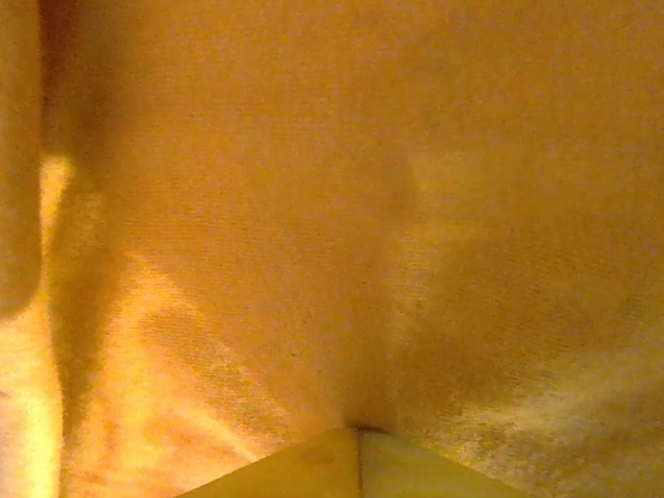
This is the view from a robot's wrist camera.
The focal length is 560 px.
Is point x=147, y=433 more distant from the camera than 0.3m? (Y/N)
N.

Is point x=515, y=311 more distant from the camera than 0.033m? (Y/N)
Y.

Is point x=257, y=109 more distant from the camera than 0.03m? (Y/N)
Y.

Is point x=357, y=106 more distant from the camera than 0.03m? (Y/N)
Y.

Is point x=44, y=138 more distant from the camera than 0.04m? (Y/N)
Y.

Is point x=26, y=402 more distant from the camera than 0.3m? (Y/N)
N.

